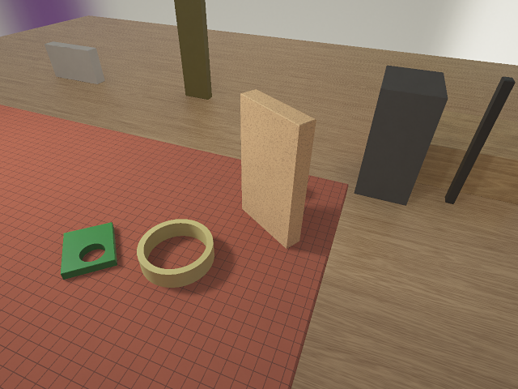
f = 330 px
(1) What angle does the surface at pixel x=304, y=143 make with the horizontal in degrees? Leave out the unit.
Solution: 90
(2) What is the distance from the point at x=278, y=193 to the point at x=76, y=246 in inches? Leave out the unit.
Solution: 10.4
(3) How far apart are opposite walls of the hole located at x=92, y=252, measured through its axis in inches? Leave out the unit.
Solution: 1.2
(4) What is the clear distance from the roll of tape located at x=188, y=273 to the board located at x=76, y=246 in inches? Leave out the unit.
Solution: 1.1
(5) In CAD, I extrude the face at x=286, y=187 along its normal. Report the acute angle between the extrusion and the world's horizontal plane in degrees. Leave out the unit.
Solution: 0
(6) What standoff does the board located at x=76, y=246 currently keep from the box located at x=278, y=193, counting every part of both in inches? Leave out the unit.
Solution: 7.1
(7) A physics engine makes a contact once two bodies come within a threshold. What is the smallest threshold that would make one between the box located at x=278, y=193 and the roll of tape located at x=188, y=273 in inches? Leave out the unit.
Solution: 2.9
